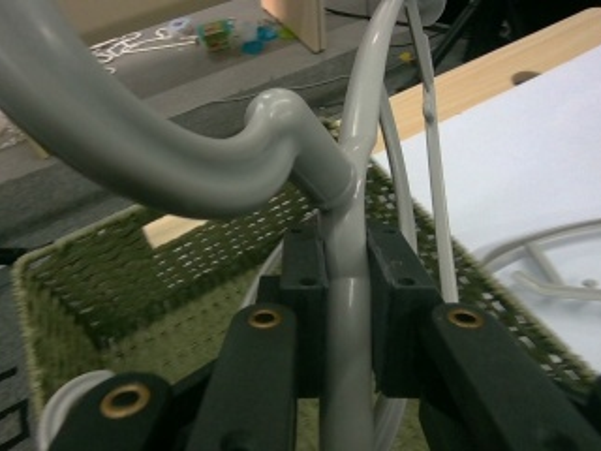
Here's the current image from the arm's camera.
Input: The basket at pixel [113, 273] and the spot at pixel [145, 42]: which is further from the camera?
[A] the spot at pixel [145, 42] [B] the basket at pixel [113, 273]
Output: [A]
Input: What is the distance between the camera and the spot at pixel [500, 173]?
[A] 175 millimeters [B] 277 millimeters [C] 439 millimeters [D] 694 millimeters
Output: [C]
Input: Which object, the spot at pixel [111, 258] or the spot at pixel [220, 273], has more distance to the camera?
[A] the spot at pixel [220, 273] [B] the spot at pixel [111, 258]
Output: [A]
Input: what depth is the spot at pixel [468, 136] at
[A] 120 millimeters [B] 477 millimeters [C] 239 millimeters
Output: [B]
Input: How far back from the lens is the spot at pixel [596, 38]?
[A] 358 millimeters [B] 601 millimeters
Output: [B]
Input: Depth estimate for the spot at pixel [228, 47], please.
[A] 1110 millimeters [B] 5316 millimeters [C] 1871 millimeters [D] 3154 millimeters
Output: [C]
